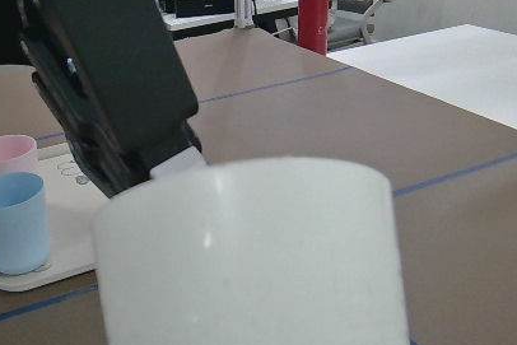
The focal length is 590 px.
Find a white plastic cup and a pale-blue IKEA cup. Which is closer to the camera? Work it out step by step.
White plastic cup: pixel (250, 275), depth ≈ 13.8 cm
Pale-blue IKEA cup: pixel (17, 237), depth ≈ 57.0 cm
Comparison: 13.8 < 57.0
Closer: white plastic cup
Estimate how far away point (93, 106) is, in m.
0.208
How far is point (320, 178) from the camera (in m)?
0.144
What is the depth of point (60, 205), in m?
0.710
